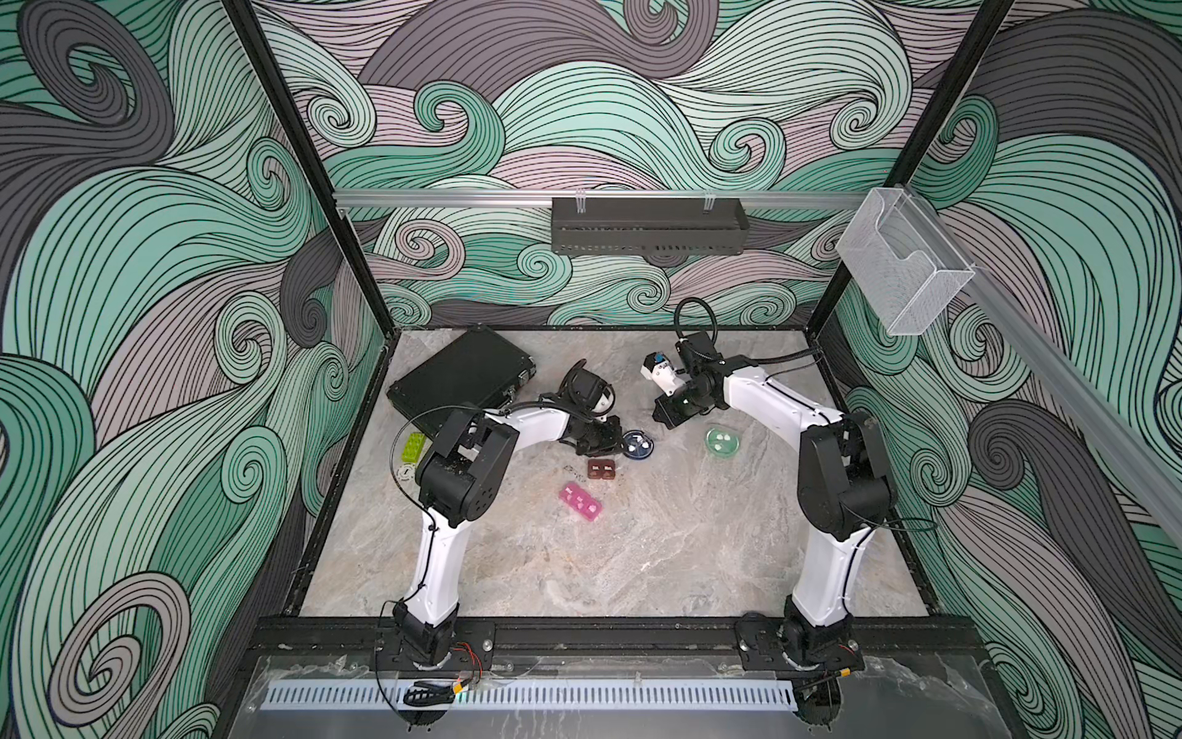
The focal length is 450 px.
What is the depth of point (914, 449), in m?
0.92
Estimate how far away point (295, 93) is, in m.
0.83
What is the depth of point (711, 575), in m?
0.83
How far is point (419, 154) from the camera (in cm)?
91.2
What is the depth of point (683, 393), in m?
0.83
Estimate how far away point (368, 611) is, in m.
0.79
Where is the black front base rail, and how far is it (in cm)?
(621, 634), 77.3 cm
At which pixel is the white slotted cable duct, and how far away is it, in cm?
(476, 695), 71.2 cm
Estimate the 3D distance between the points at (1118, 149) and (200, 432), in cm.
130.8
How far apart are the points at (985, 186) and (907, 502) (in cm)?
61.2
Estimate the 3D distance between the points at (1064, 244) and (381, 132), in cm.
114.5
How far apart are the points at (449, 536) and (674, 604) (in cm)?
45.6
